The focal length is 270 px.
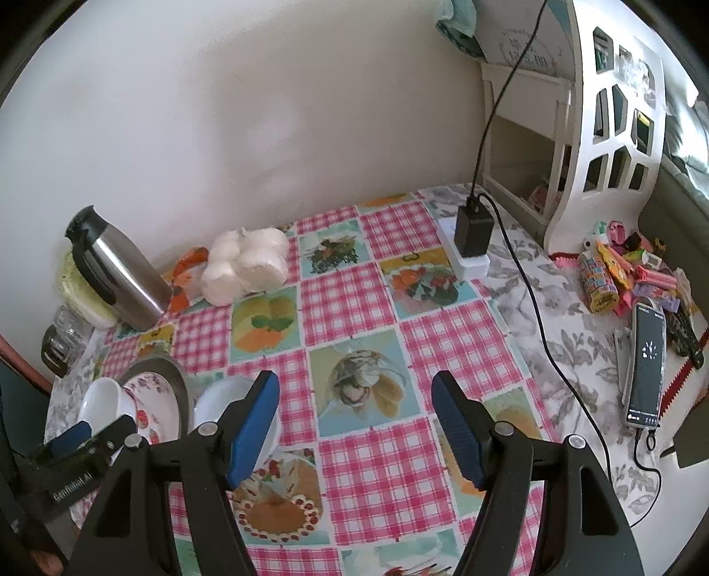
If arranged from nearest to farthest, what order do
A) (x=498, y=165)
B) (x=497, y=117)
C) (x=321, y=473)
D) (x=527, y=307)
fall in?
(x=321, y=473)
(x=527, y=307)
(x=497, y=117)
(x=498, y=165)

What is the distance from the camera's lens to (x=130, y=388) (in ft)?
0.961

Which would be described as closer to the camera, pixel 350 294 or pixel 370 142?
pixel 350 294

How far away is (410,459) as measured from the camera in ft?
0.788

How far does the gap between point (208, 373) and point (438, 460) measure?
323 millimetres

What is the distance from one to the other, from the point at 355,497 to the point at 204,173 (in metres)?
0.587

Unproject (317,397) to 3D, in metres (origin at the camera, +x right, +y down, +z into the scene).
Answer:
(-0.041, 0.108, 0.302)

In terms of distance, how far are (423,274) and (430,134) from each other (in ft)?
1.069

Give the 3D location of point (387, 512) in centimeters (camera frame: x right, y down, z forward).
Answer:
(3.3, 20.5, 20.9)

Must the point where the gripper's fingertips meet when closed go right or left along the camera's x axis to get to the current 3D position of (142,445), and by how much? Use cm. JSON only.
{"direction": "left", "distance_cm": 6.8}

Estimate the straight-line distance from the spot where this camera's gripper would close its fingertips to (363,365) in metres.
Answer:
0.191

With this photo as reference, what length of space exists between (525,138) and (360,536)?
791 mm

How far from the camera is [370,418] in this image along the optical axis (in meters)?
0.275

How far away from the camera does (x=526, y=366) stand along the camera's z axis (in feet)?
0.882

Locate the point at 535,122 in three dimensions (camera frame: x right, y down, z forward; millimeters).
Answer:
(310, -308, 304)

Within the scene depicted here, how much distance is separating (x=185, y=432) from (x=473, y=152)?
0.720 meters

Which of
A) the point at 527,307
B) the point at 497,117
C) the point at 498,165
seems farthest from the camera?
the point at 498,165

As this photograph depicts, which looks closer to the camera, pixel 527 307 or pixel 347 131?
pixel 527 307

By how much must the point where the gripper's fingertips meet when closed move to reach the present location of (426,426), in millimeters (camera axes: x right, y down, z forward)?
(75, 91, 129)

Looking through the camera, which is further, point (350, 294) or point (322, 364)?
point (350, 294)

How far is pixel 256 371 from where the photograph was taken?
338 mm

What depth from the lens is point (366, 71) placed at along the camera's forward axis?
35.7 cm

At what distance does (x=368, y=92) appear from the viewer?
390mm

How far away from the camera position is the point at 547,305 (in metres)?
0.308

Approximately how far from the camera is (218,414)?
0.898ft

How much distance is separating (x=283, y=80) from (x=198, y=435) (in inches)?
20.55

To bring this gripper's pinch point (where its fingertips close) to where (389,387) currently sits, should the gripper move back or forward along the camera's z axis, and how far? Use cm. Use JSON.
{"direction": "forward", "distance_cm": 16.5}
